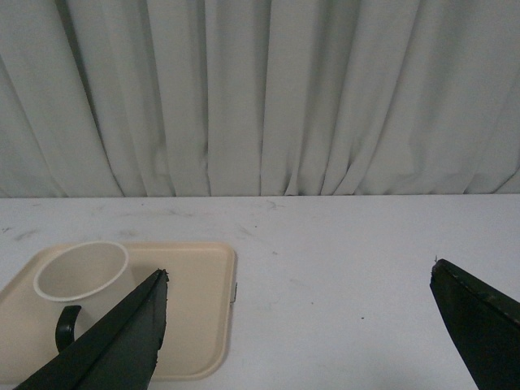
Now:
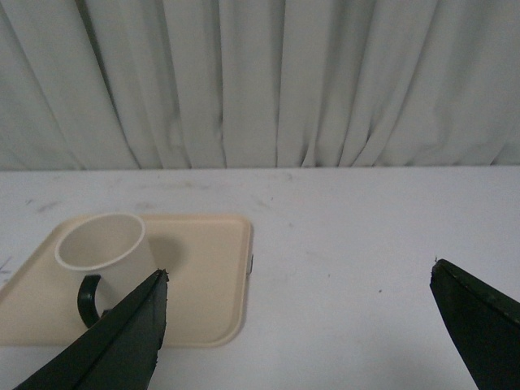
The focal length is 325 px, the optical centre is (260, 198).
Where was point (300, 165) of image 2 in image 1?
[283, 193]
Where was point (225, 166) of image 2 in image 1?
[209, 194]
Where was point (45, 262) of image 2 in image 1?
[21, 292]
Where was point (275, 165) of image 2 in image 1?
[259, 193]
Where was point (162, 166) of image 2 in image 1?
[146, 194]
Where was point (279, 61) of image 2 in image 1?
[263, 95]
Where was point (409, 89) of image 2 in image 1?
[385, 123]
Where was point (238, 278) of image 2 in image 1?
[222, 307]
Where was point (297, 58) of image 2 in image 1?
[280, 93]
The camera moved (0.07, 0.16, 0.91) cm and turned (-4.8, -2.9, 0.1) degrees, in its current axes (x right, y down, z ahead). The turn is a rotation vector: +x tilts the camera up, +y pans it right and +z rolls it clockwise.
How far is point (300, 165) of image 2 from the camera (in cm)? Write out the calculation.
Same point in image 1: (283, 193)
Lens distortion: small
Corrected for the turn = (283, 193) rotated by (4.8, 2.9, -0.1) degrees = (300, 166)
Shift in y = 166 - 165 = 1 px, too small to triangulate
Depth ≈ 63.4 cm
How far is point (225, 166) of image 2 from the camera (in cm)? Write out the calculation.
Same point in image 1: (209, 194)
Lens distortion: small
Corrected for the turn = (209, 194) rotated by (4.8, 2.9, -0.1) degrees = (226, 167)
Shift in x = 226 - 225 = 1 px, too small to triangulate
Depth ≈ 64.2 cm
